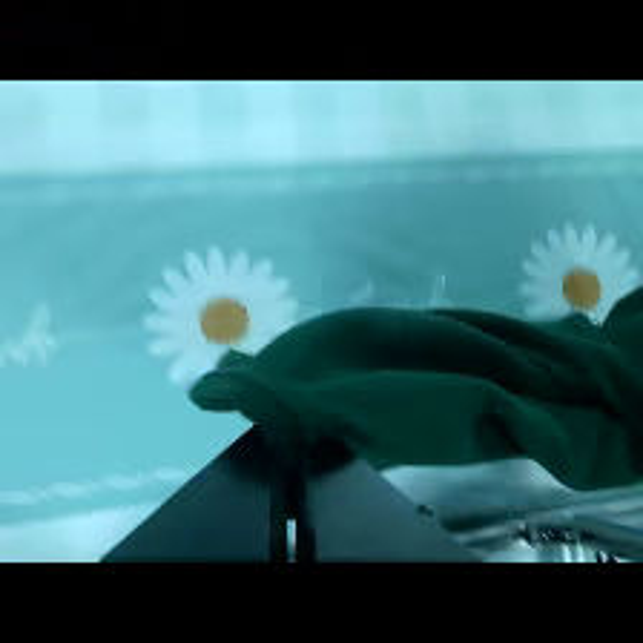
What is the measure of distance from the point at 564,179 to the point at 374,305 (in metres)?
0.219

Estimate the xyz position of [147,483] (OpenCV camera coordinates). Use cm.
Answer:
(-11.0, 10.9, 49.9)

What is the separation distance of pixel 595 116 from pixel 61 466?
55.0cm

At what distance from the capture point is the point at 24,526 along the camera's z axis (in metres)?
0.478

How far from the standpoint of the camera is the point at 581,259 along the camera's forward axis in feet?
1.983

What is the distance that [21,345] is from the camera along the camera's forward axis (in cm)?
49.2

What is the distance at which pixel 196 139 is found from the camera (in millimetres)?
549

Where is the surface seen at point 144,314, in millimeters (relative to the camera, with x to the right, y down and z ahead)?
(-114, -14, 511)

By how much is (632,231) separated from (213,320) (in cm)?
38.8

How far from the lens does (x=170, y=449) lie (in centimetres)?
50.4

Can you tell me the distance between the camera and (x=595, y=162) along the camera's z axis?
62.6cm

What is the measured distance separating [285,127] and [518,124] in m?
0.213

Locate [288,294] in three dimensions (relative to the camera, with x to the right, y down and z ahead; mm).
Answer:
(-8, -30, 539)

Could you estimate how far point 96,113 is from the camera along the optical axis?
53.6 cm

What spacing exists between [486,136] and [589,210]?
0.377 feet

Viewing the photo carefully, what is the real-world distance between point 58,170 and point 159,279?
112mm

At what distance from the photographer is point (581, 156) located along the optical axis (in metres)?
0.624

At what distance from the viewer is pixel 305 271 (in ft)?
1.792
